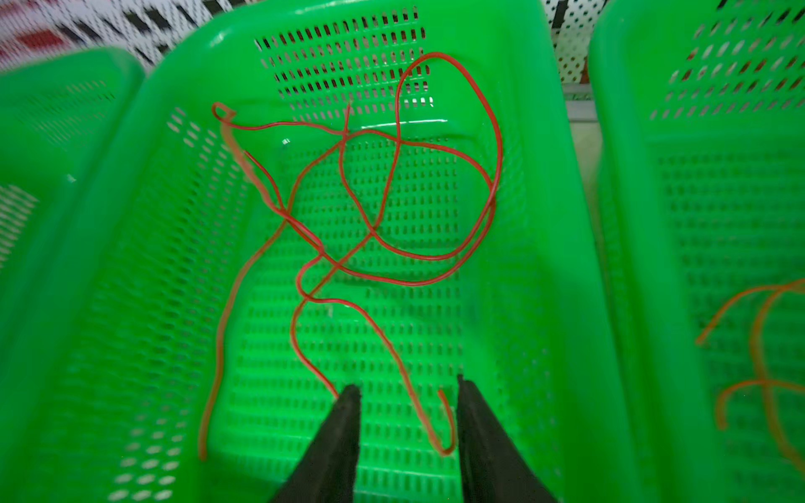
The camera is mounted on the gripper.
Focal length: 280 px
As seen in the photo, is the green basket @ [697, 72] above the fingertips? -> Yes.
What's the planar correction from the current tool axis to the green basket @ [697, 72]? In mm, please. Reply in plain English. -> The gripper should go 177 mm to the right and 99 mm up.
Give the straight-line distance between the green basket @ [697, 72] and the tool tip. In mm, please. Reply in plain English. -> The green basket @ [697, 72] is 243 mm away.
